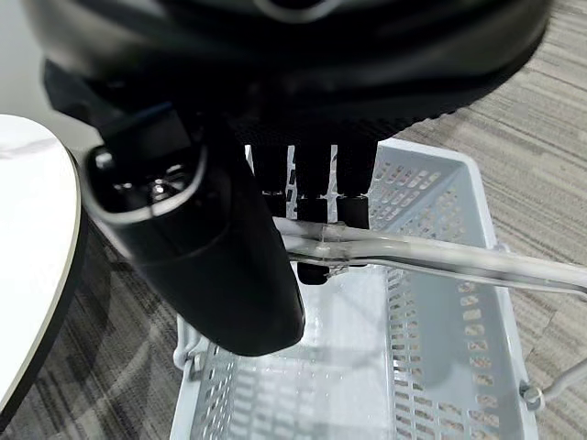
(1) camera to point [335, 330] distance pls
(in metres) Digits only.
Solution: 0.454
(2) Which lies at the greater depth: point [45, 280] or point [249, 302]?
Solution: point [45, 280]
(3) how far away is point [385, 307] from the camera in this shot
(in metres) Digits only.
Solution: 0.457
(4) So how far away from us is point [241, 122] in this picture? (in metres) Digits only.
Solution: 0.060
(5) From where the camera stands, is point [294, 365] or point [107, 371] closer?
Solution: point [294, 365]
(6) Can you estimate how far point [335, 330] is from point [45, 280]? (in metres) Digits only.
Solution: 0.435
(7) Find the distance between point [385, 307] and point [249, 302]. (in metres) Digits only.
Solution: 0.434
